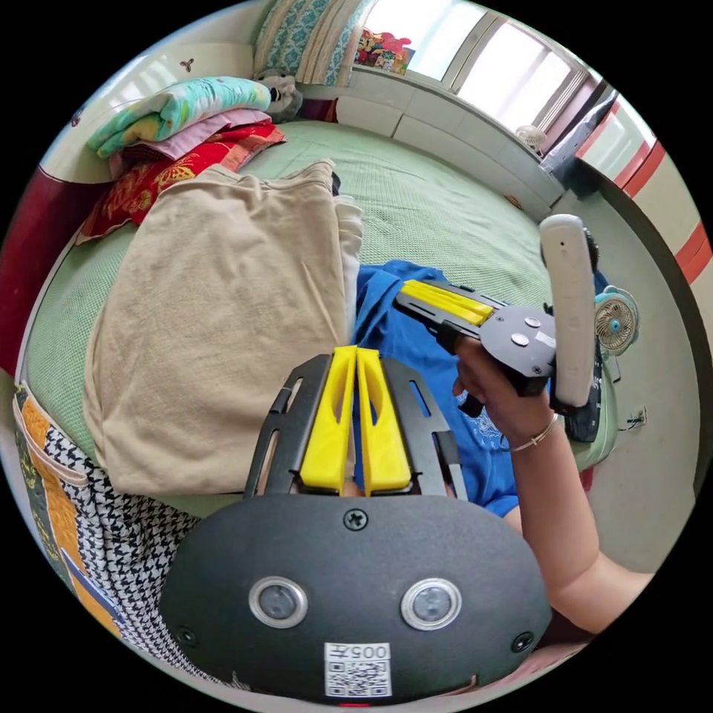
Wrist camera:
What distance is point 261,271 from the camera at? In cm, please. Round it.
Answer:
19
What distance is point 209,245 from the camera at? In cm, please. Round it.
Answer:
15
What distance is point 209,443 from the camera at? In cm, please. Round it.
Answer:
15
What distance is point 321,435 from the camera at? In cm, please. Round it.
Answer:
8
